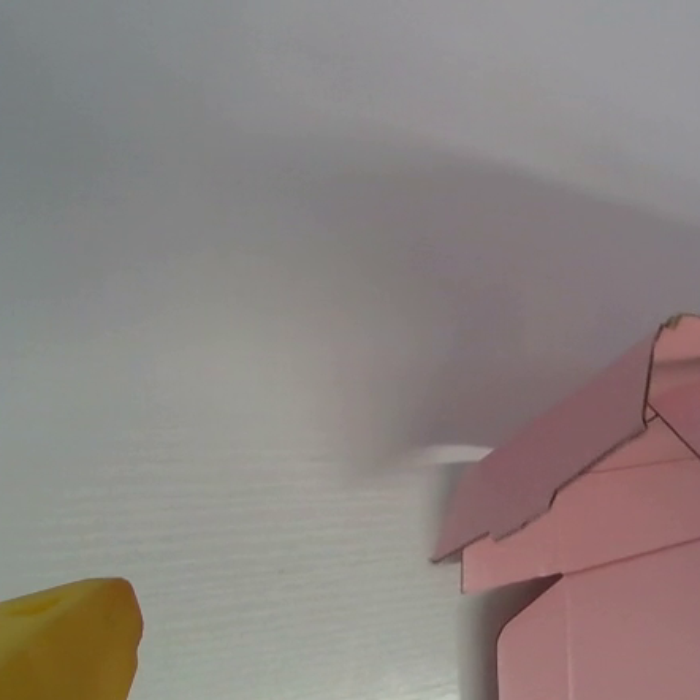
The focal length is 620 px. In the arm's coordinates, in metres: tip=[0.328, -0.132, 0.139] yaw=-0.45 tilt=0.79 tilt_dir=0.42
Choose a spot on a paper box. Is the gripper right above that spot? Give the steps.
Paper box: pixel (670, 632)
Spot straight below the gripper: (232, 527)
Gap right in the image ≈ 0.203 m
Gap up in the image ≈ -0.061 m
Image right, in the arm's axes = (cos(yaw), sin(yaw)) = (cos(-0.45), sin(-0.45)) = (0.900, -0.435)
Image up, in the arm's axes = (-sin(yaw), cos(yaw)) = (0.435, 0.900)
Move = gap right · image right + gap up · image up = 0.203 · (0.900, -0.435) + (-0.061) · (0.435, 0.900) = (0.156, -0.143) m
Goal = tip + move = (0.328, -0.132) + (0.156, -0.143) = (0.484, -0.275) m
Length of the move = √(0.156² + (-0.143)²) = 0.212 m
Lined up (within 0.02 m)? 0.212 ≥ 0.02, so no
